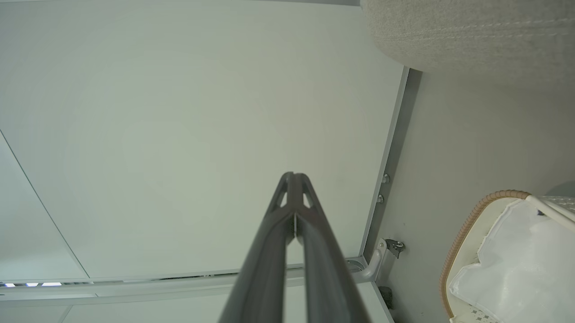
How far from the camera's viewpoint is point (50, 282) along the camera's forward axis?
0.896 m

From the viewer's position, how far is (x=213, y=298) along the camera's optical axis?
897 mm

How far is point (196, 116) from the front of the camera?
0.654m

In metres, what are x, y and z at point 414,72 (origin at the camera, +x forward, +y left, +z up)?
(0.680, -0.404, 0.339)

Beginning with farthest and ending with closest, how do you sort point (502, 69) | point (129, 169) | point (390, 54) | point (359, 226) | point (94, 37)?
point (359, 226) → point (129, 169) → point (94, 37) → point (390, 54) → point (502, 69)

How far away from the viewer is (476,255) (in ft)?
1.326

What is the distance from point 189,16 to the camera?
1.752 feet

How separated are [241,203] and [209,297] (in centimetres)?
43.2

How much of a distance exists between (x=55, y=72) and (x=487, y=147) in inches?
42.83

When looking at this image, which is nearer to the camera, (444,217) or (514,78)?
(514,78)

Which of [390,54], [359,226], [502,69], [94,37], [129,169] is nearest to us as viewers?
[502,69]

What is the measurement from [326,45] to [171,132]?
1.699ft

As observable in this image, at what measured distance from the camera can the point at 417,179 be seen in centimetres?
73.1

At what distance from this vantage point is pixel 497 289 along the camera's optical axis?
39.5 centimetres

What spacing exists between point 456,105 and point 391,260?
623mm

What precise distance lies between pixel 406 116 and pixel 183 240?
970 mm

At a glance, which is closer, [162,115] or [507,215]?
[507,215]

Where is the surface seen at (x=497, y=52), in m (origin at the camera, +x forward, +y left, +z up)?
(0.160, -0.164, 0.099)

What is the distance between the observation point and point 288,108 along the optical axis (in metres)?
0.674

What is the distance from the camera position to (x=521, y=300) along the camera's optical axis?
364 mm

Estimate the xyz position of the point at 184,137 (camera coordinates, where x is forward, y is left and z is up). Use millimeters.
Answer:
(679, 316, 129)

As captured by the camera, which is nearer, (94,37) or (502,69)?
(502,69)

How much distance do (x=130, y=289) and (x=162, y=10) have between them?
1033mm
